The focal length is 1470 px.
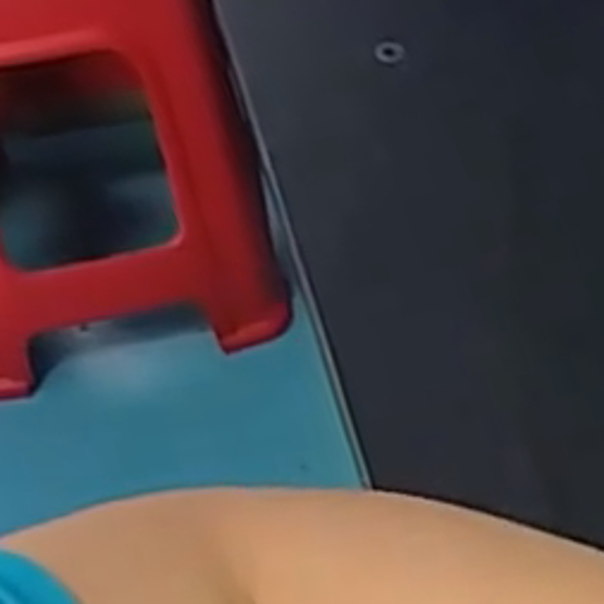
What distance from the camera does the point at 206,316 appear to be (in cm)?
153.8

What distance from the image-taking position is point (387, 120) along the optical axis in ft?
2.123

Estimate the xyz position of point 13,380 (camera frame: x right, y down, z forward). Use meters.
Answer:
(-0.303, 0.084, 1.578)

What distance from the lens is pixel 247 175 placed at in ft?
4.713

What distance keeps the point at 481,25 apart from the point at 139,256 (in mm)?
860

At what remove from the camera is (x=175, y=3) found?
128.5cm

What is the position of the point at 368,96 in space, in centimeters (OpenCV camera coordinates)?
(3.0, -9.1, 65.5)

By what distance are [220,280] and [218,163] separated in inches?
5.70

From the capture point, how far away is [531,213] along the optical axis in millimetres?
612

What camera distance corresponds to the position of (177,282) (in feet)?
4.986

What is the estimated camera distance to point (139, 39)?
132.1 centimetres

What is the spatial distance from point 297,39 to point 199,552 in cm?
30.7

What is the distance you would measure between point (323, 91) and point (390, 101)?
30 mm

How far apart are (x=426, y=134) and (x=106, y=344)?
958 mm

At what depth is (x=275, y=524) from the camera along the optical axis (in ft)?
1.455

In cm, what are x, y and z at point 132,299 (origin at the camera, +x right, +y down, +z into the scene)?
(-17.3, -0.2, 152.9)

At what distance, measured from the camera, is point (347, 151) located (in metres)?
0.634

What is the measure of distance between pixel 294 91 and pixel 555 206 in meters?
0.129
